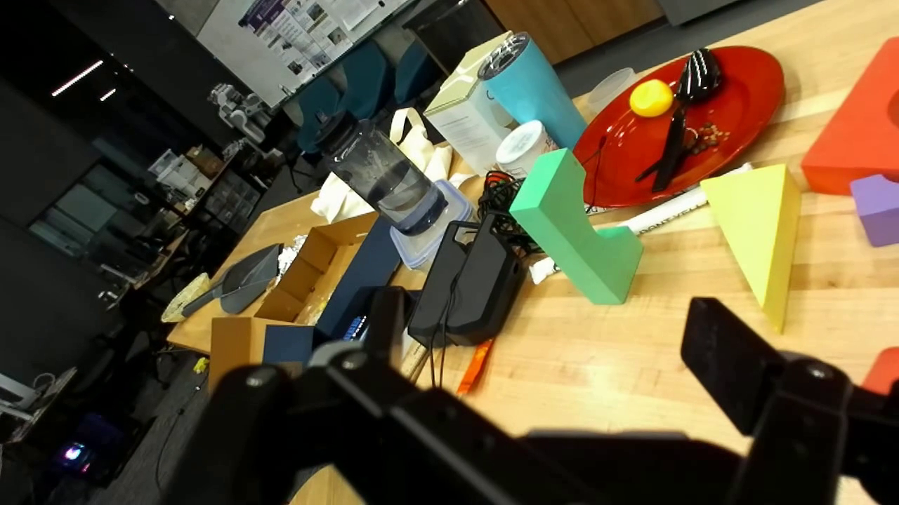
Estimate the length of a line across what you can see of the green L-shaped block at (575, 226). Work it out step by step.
Physical size ≈ 16.2 cm
Opposite edges: (531, 170), (627, 294)
Size in the image = √((627 - 531)² + (294 - 170)²) = 157 px
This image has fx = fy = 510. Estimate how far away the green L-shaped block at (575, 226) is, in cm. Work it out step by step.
Distance from the camera = focal length × physical size / size in the image = 510 × 16.2 / 157 = 52.6 cm
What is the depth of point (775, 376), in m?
0.121
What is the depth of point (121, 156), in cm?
580.9
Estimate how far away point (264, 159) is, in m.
6.618
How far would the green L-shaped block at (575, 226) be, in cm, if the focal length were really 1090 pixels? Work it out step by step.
Distance from the camera = focal length × physical size / size in the image = 1090 × 16.2 / 157 = 112.5 cm
